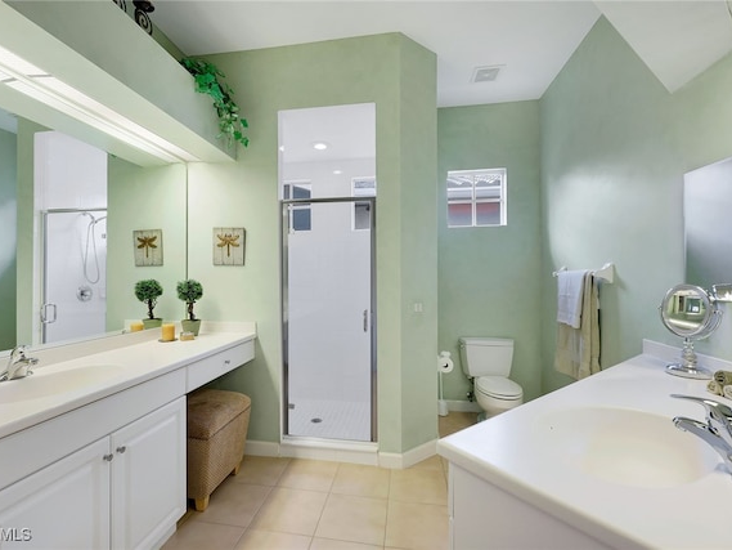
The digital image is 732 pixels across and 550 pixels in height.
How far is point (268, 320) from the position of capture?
2268 mm

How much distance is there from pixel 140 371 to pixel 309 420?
1.48 metres

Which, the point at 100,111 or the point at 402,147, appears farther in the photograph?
the point at 402,147

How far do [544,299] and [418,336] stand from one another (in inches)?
53.2

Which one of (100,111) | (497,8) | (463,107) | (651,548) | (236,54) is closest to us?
(651,548)

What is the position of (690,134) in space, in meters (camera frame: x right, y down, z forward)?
(1.36, -0.59, 1.44)

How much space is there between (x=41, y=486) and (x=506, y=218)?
3.24 m

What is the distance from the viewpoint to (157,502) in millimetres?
1390

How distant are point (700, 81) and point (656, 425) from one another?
1368 mm

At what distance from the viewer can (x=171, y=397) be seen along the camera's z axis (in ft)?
4.90

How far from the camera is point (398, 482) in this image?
201 cm

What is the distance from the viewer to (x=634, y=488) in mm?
598

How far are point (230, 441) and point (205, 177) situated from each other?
1.77 m

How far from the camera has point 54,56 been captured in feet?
3.82

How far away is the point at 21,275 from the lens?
1393 millimetres

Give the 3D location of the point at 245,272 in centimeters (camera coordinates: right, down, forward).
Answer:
(-86, -2, 229)

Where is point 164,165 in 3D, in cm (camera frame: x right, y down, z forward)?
(-142, -77, 224)

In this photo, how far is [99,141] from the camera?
5.77ft

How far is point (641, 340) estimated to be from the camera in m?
1.74

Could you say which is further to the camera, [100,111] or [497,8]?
[497,8]

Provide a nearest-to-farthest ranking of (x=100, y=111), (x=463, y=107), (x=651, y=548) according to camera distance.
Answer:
(x=651, y=548) < (x=100, y=111) < (x=463, y=107)

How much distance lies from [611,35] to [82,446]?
3148 mm

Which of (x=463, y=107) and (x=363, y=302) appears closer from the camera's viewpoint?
(x=363, y=302)
